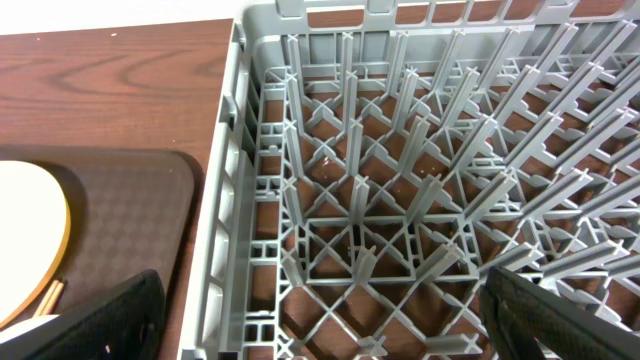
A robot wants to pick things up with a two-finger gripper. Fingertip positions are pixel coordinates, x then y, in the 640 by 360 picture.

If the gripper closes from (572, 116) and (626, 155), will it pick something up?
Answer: Yes

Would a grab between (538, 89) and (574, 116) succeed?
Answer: No

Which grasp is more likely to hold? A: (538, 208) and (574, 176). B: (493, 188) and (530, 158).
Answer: A

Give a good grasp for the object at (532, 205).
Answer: [[535, 175], [585, 208]]

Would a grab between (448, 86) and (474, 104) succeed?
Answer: Yes

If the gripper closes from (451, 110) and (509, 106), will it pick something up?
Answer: No

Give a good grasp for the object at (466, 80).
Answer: [[442, 92], [477, 105]]

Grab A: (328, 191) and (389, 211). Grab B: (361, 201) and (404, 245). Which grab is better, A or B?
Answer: A

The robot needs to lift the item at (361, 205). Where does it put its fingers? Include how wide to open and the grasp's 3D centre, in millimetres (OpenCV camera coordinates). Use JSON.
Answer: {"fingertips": [[339, 199], [378, 205]], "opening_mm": 34, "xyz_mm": [35, 20, 274]}

